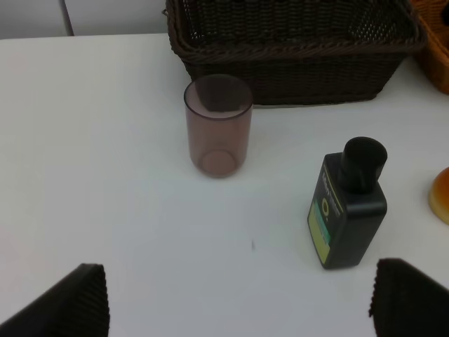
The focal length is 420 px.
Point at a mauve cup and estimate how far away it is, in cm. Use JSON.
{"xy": [219, 100], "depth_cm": 43.8}
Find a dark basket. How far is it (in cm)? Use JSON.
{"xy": [299, 52], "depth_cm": 46.2}
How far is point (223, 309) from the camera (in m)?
0.378
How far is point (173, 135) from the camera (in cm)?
51.1
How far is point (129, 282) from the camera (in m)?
0.391
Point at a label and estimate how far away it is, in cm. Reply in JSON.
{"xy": [326, 210], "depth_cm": 37.3}
